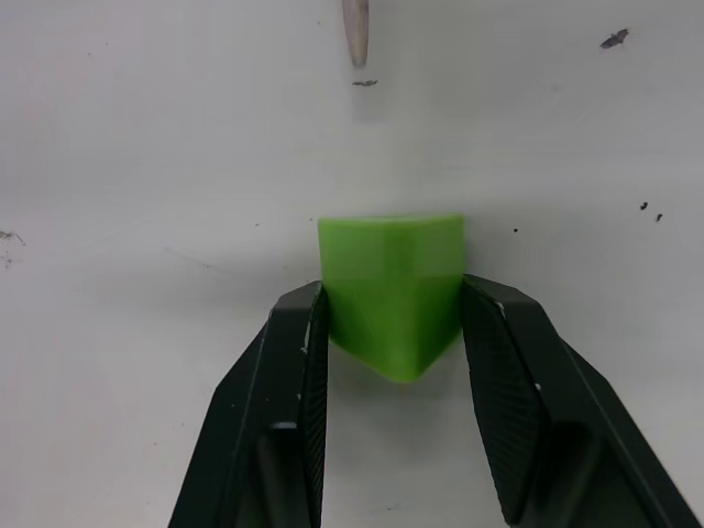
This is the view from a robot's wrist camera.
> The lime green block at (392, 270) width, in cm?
2.7 cm
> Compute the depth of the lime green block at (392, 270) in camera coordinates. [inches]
3.1 in
